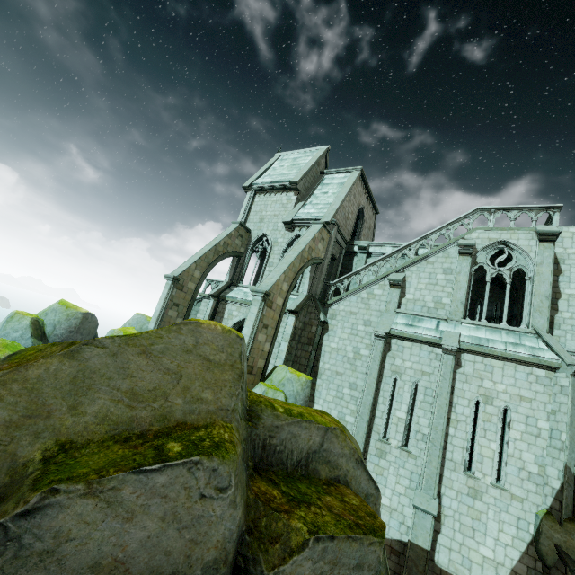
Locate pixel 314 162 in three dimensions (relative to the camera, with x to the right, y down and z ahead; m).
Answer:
(2.13, -10.09, 23.14)

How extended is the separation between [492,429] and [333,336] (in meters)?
8.48

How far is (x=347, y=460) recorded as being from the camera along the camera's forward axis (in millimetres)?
6961

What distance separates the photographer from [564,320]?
48.2ft

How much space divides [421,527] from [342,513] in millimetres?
8797

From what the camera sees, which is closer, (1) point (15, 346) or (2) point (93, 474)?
(2) point (93, 474)

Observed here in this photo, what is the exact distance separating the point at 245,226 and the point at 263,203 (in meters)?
2.76

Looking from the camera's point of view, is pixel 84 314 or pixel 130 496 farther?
pixel 84 314

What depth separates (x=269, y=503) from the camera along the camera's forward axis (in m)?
4.88

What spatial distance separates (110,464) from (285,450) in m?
3.57

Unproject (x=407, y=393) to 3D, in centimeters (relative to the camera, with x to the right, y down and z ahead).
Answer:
(572, 507, 1370)

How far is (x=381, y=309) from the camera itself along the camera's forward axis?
54.7 feet

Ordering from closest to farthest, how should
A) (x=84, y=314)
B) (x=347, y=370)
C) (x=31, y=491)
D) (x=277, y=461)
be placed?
(x=31, y=491) → (x=277, y=461) → (x=84, y=314) → (x=347, y=370)

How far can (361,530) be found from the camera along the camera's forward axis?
503 cm

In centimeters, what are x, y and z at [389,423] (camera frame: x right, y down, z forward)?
(484, 646, 1365)

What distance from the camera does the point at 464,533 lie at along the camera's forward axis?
11.1 meters

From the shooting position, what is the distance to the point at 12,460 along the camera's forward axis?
12.4 feet

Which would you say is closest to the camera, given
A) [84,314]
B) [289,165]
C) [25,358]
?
[25,358]

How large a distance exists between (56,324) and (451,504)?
61.4ft

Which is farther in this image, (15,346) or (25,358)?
(15,346)

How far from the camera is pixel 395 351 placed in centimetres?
1459

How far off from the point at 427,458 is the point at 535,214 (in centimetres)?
1302

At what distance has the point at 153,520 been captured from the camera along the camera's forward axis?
140 inches
